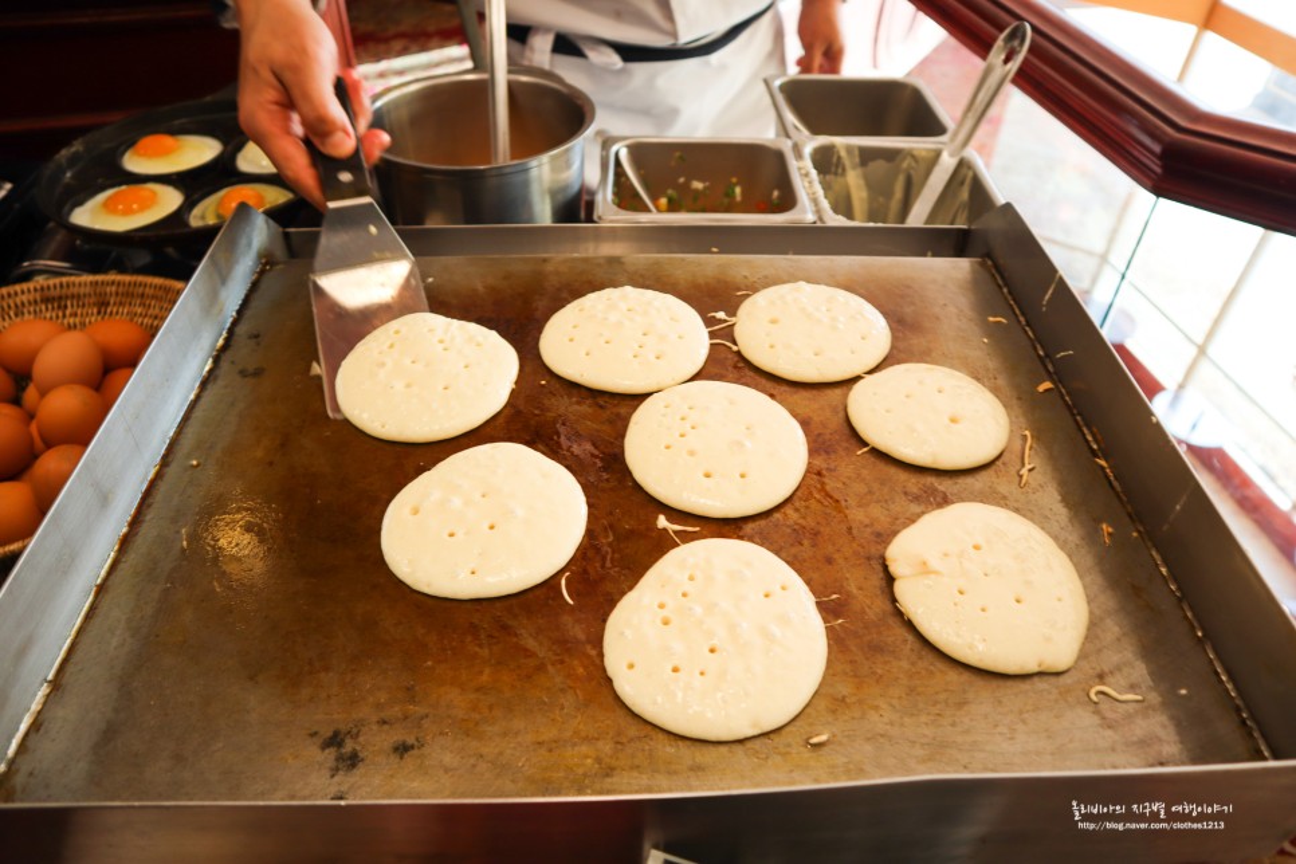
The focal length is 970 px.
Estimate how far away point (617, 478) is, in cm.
61.6
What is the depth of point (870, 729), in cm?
50.4
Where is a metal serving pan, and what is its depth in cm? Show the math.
Pixel: (702, 183)
Endpoints: (600, 177), (804, 185)
Size in pixels = sqrt((804 - 600)**2 + (185 - 177)**2) = 204 px
Physical size ~ 18.7 cm
Depth = focal length * physical size / size in pixels = 970 * 18.7 / 204 = 88.9 cm
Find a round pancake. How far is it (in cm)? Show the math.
Pixel: (715, 641)
Endpoints: (605, 652), (823, 633)
Size in pixels = sqrt((823 - 605)**2 + (652 - 633)**2) = 219 px
Physical size ~ 12.1 cm
Depth = focal length * physical size / size in pixels = 970 * 12.1 / 219 = 53.6 cm
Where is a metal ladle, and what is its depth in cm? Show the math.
Pixel: (972, 116)
Endpoints: (912, 223), (1025, 22)
Size in pixels = sqrt((1025 - 912)**2 + (223 - 22)**2) = 231 px
Physical size ~ 18.2 cm
Depth = focal length * physical size / size in pixels = 970 * 18.2 / 231 = 76.4 cm
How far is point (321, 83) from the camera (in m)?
0.658
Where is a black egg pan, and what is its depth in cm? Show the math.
Pixel: (109, 171)
Endpoints: (36, 192), (275, 176)
Size in pixels = sqrt((275 - 36)**2 + (192 - 176)**2) = 240 px
Physical size ~ 23.1 cm
Depth = focal length * physical size / size in pixels = 970 * 23.1 / 240 = 93.4 cm
